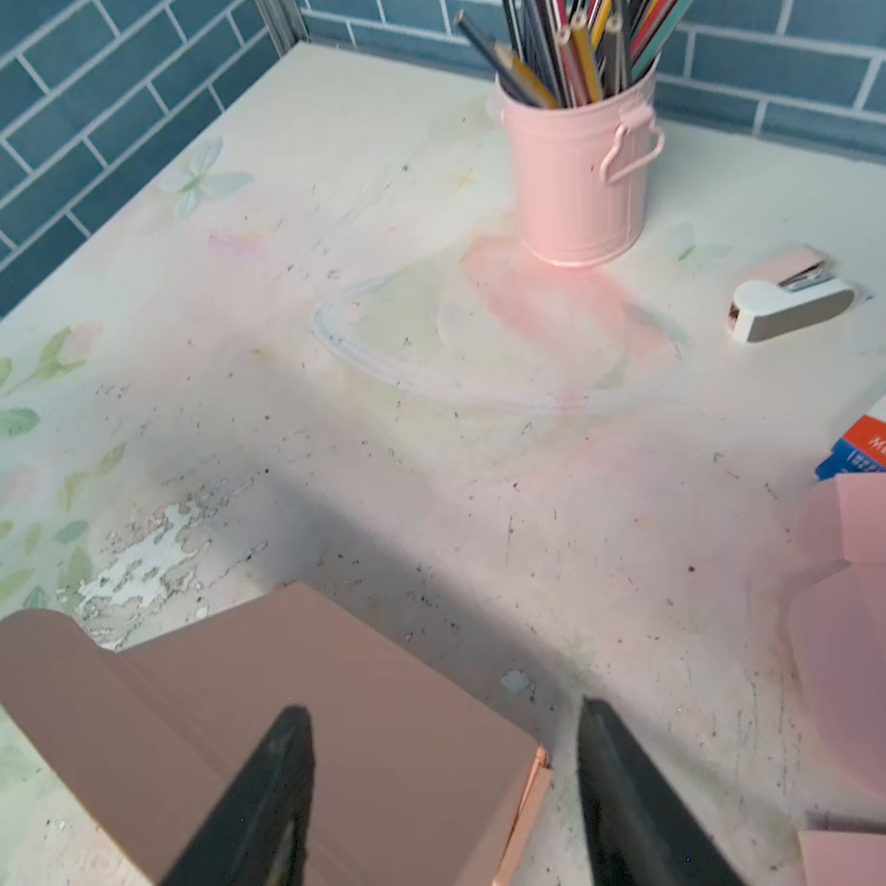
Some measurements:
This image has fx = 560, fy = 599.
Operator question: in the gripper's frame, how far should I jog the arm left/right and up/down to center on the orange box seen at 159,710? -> It's 9.1 centimeters to the left and 8.1 centimeters down in the gripper's frame.
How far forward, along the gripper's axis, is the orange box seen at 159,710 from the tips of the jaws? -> I'd say 6.5 centimeters.
